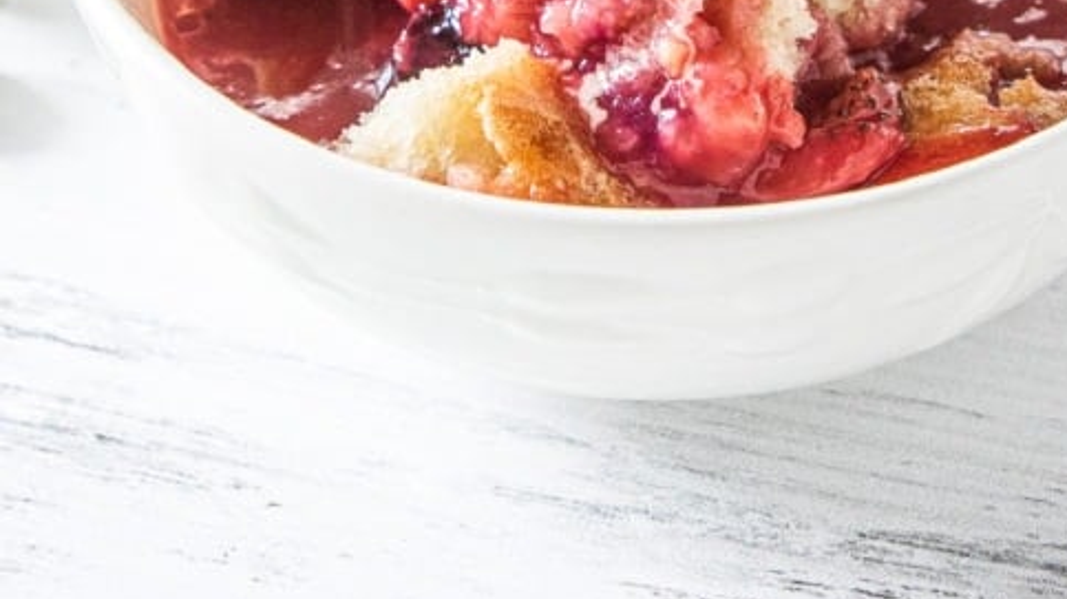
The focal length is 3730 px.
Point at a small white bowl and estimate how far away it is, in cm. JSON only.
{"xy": [699, 259], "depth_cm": 35.2}
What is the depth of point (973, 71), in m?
0.391
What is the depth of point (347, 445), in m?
0.392
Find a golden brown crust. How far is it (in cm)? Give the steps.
Pixel: (489, 133)
Opposite edges: (370, 111), (641, 197)
Size in pixels = √((641 − 370)² + (197 − 111)²) = 284 px
True size ≈ 2.9 cm
Depth = focal length × true size ÷ size in pixels = 3730 × 2.9 ÷ 284 = 38.1 cm
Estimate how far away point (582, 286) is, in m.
0.357
